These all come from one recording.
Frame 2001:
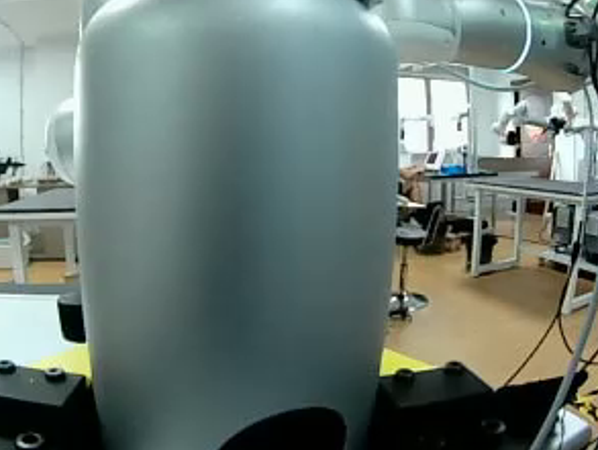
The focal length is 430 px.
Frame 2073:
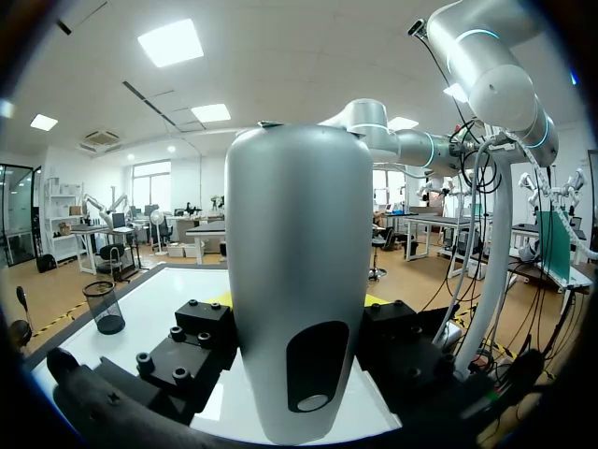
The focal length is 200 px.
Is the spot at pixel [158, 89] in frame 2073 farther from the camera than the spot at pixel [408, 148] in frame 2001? no
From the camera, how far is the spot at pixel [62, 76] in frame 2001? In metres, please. around 4.48 meters
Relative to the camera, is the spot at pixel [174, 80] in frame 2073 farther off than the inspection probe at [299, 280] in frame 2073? yes
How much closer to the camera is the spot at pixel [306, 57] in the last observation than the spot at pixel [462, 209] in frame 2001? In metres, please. 2.78 meters
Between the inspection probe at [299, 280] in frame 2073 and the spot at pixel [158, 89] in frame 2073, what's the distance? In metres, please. around 3.05 meters
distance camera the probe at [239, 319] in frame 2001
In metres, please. around 0.06 meters
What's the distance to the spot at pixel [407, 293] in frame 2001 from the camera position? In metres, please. around 2.89 meters
